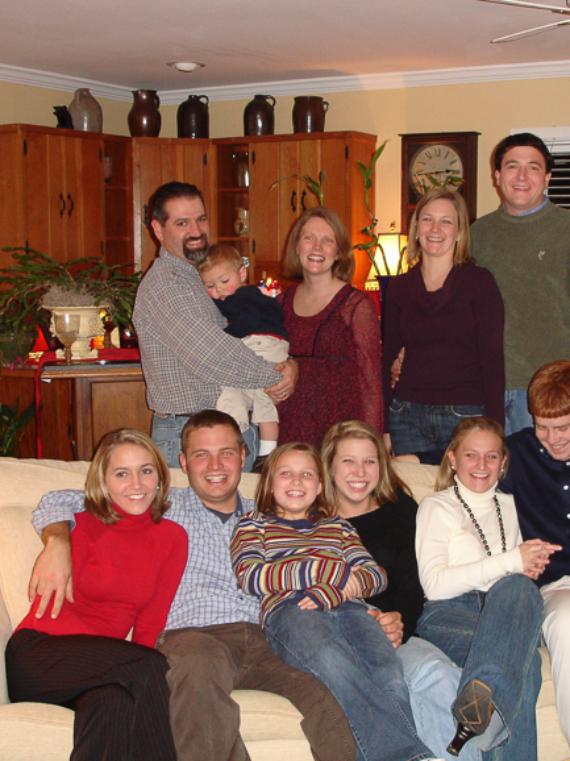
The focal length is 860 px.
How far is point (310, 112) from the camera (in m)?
5.574
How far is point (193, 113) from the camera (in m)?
5.906
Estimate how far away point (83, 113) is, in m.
5.473
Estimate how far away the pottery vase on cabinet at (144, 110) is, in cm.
584.8
